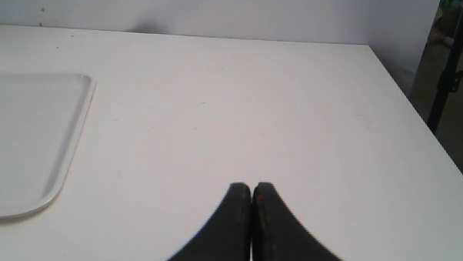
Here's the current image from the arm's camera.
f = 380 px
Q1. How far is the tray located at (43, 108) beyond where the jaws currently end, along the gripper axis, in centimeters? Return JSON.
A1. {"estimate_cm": 32.8}

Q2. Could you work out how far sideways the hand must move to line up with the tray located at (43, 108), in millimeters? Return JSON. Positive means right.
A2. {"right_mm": -234}

